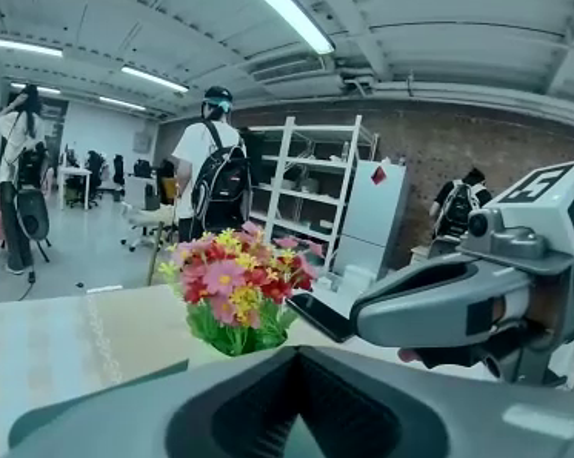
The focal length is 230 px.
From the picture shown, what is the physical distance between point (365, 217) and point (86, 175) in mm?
4915

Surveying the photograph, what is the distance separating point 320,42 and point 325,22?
432mm

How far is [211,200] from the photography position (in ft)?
3.760

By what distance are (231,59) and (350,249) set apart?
314.6 centimetres

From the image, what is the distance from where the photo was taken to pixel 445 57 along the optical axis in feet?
6.359

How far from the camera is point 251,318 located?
18.5 cm

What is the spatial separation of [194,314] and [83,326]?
22.6 centimetres

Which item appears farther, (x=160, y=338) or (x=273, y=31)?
(x=273, y=31)

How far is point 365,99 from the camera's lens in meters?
2.945

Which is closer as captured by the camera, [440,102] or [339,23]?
[339,23]

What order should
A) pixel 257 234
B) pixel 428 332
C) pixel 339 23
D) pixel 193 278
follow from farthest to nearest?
pixel 339 23
pixel 257 234
pixel 193 278
pixel 428 332

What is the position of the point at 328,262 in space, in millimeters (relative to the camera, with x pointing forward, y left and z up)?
(2648, -482, -383)

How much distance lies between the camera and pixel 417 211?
2.616 metres

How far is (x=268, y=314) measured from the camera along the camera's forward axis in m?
0.231

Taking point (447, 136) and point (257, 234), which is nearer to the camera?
point (257, 234)

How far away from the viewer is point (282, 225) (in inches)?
121.81

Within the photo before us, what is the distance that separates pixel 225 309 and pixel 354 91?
3.510 m

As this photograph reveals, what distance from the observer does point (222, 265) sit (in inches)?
7.06

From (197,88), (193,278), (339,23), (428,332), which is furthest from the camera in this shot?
(197,88)

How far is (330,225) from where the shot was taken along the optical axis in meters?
2.809

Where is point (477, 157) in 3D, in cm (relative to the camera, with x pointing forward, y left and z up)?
(215.1, -217.0, 83.5)

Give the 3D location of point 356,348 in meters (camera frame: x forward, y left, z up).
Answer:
(0.372, -0.122, -0.210)

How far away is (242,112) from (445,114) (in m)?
3.683
